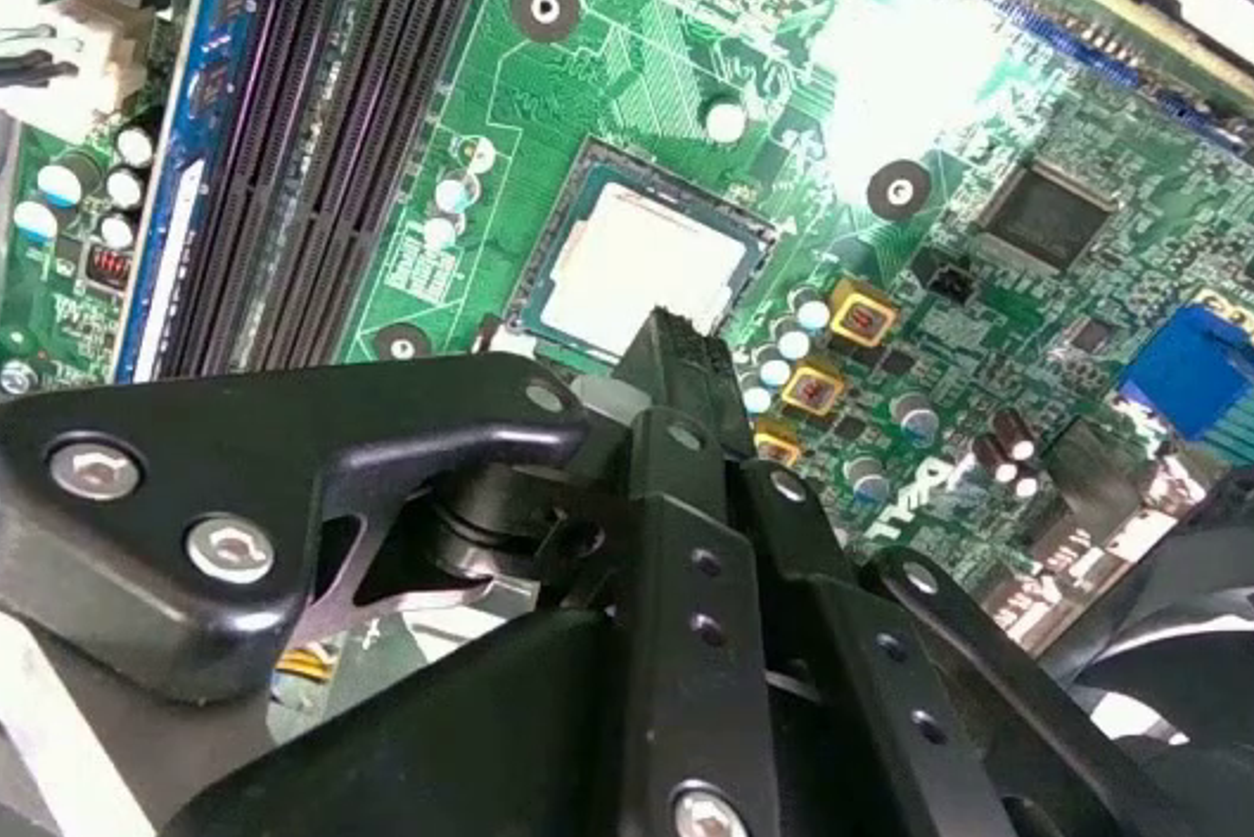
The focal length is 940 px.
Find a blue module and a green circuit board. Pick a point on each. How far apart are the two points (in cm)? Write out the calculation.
Blue module: at (1200, 371), depth ≈ 18.5 cm
Green circuit board: at (861, 62), depth ≈ 17.0 cm
Offset in the image plane ≈ 9.0 cm
Depth offset = 18.5 - 17.0 = 1.5 cm
Total distance = sqrt(offset in the image plane^2 + depth offset^2) = sqrt(9.0^2 + 1.5^2) = 9.1 cm
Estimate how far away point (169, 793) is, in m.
0.064
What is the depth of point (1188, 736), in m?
0.154
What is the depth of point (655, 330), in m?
0.157
